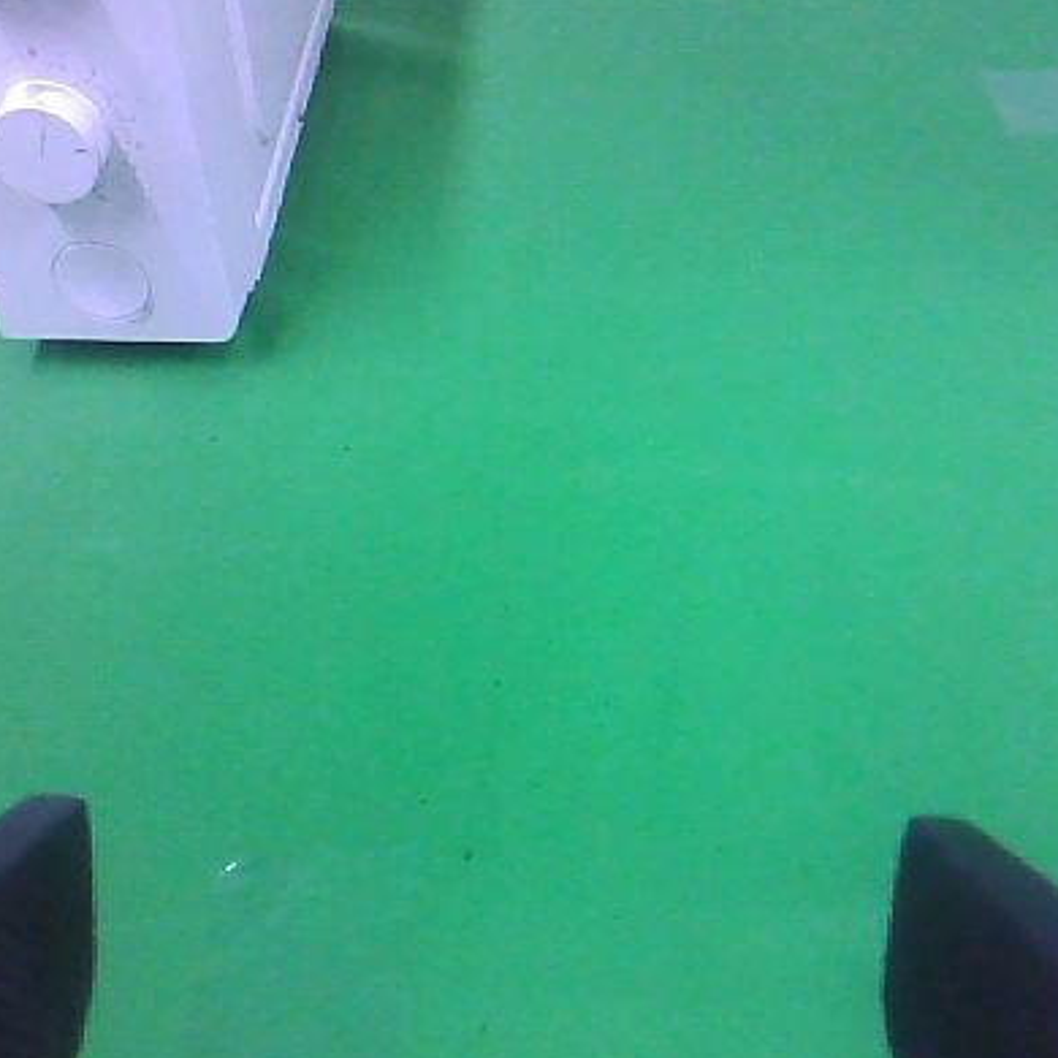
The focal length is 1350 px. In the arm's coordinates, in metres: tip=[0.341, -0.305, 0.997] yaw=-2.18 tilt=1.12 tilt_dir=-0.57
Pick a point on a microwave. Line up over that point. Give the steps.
Microwave: at (180, 107)
Where the gripper would land: below the picture
Offset right in the picture: about -0.109 m
Offset up in the picture: about 0.352 m
Picture right, in the arm's axes = (cos(yaw), sin(yaw)) = (cos(-2.18), sin(-2.18)) = (-0.572, -0.820)
Picture up, in the arm's axes = (-sin(yaw), cos(yaw)) = (0.820, -0.572)
Move = offset right * picture right + offset up * picture up = -0.109 * (-0.572, -0.820) + 0.352 * (0.820, -0.572) = (0.351, -0.112) m
Goal = tip + move = (0.341, -0.305) + (0.351, -0.112) = (0.692, -0.417) m
Length of the move = sqrt(0.351^2 + (-0.112)^2) = 0.368 m
Lined up before moving (within 0.02 m)? 0.368 >= 0.02, so no
